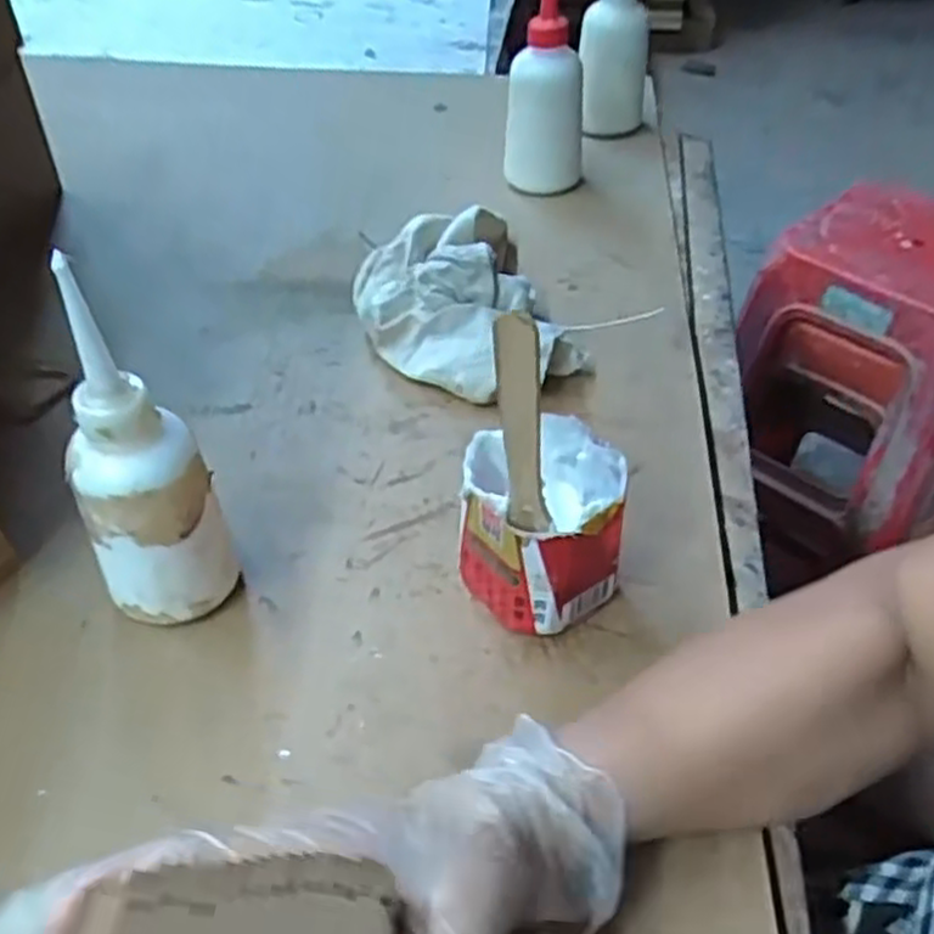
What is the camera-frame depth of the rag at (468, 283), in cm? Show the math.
Opposite edges: (394, 236), (494, 403)
True size parallel to the image plane ≈ 12.5 cm
Apparent size = √((494 − 394)² + (403 − 236)²) = 195 px
Focal length ≈ 880 px
Distance = focal length × true size / apparent size = 880 × 12.5 / 195 = 56.4 cm
